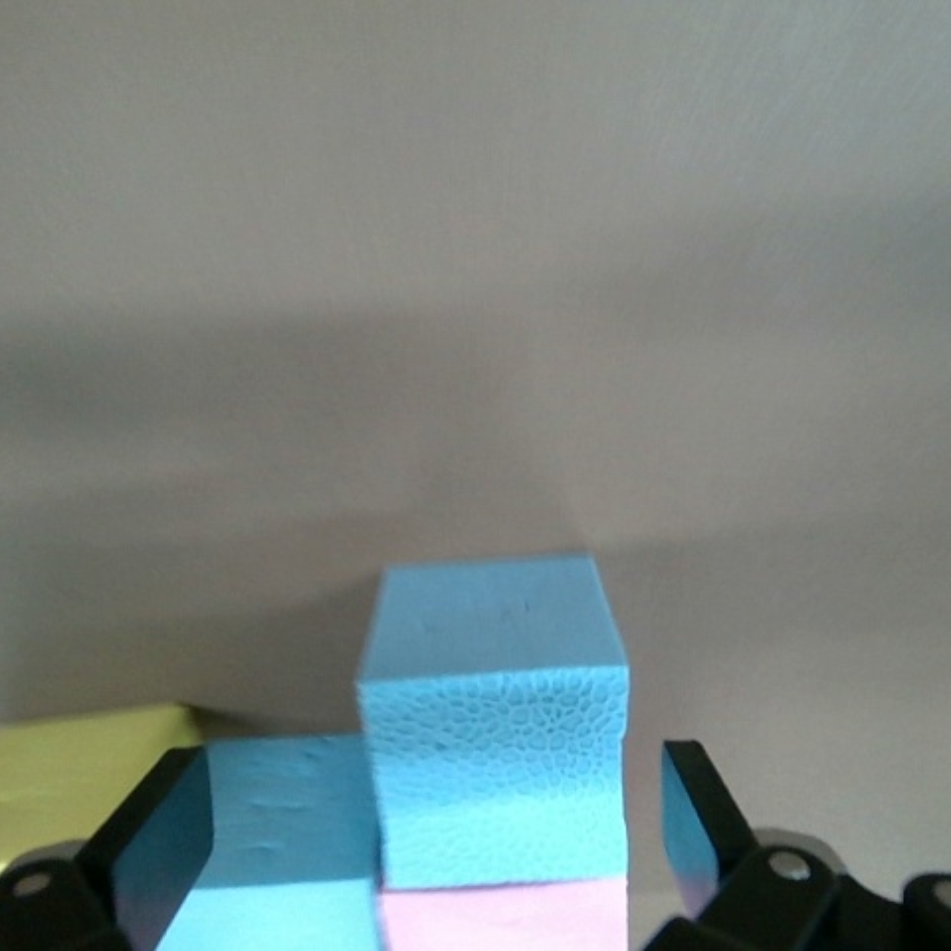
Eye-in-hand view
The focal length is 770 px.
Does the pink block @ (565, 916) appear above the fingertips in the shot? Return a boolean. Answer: False
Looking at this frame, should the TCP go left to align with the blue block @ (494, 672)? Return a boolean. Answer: False
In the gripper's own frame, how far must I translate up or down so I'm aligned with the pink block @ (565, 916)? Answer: 5.3 cm down
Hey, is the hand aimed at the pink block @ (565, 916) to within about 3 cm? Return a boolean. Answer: False
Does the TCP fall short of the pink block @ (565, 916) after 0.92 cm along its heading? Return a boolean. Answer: True
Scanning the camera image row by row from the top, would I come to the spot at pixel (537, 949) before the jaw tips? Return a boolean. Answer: False
